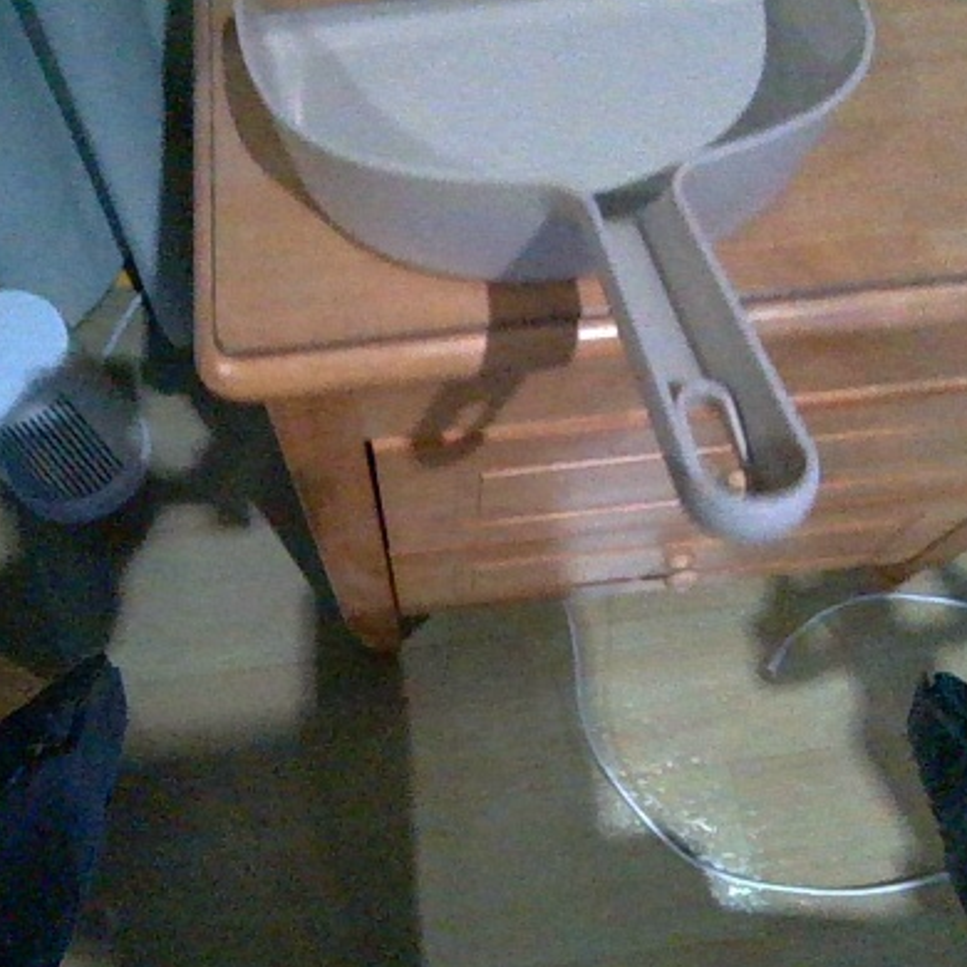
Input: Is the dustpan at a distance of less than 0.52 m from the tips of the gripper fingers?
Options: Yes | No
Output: Yes
